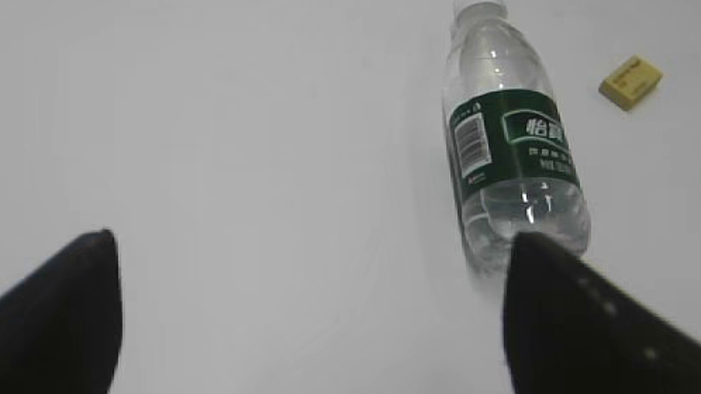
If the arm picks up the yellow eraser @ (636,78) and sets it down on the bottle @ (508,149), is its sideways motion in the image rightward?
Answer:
no
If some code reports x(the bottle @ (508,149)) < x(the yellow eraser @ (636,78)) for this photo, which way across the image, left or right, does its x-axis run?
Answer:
right
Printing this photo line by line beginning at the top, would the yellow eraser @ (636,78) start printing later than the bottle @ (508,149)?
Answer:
no
